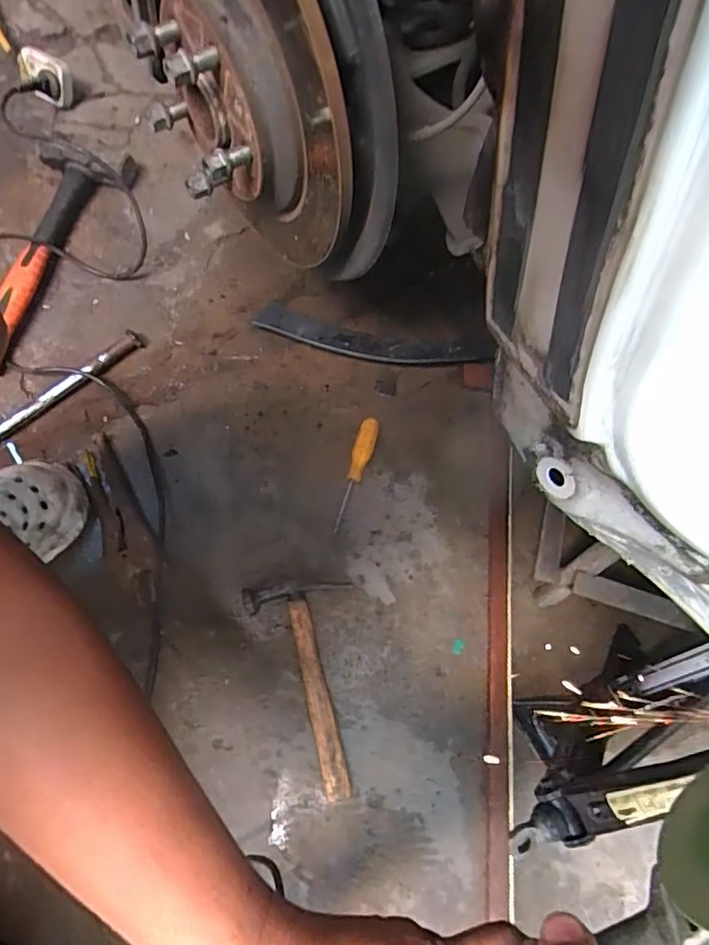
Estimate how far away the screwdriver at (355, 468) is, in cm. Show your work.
Edges: (371, 417), (336, 533)
Physical size parallel to the image plane ~ 15.9 cm
Size in the image = sqrt((371 - 336)**2 + (533 - 417)**2) = 121 px
Focal length ~ 550 px
Distance = focal length * physical size / size in the image = 550 * 15.9 / 121 = 72.3 cm
